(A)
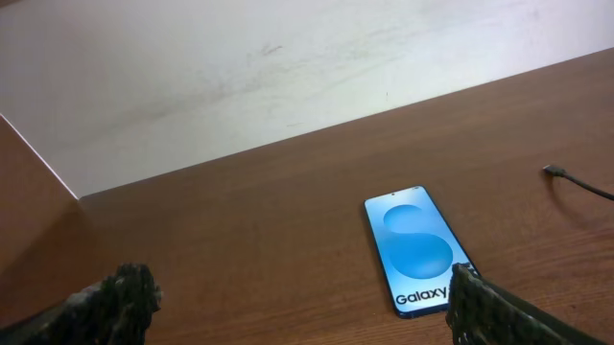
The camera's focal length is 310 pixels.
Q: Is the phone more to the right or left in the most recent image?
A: right
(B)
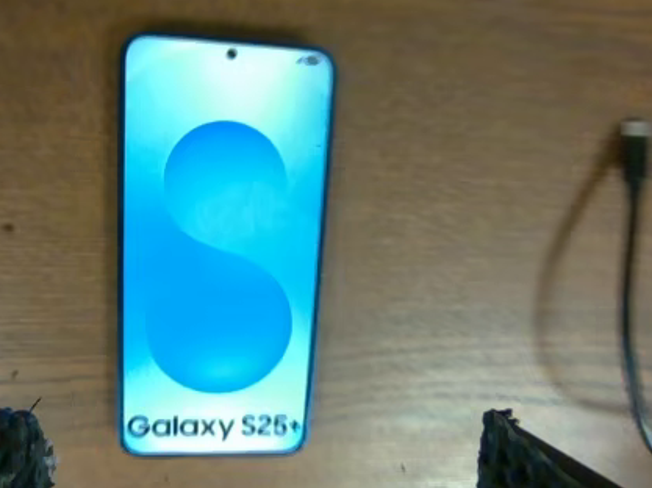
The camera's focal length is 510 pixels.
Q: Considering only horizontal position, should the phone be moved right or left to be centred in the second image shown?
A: right
